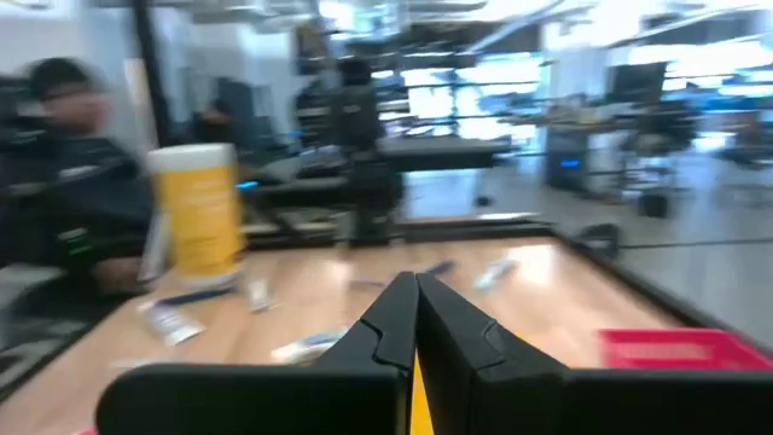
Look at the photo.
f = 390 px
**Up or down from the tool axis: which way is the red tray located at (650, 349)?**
Down

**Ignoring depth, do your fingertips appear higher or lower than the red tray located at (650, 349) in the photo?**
Higher

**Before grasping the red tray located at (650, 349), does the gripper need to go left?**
No

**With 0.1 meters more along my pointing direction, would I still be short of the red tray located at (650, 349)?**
Yes

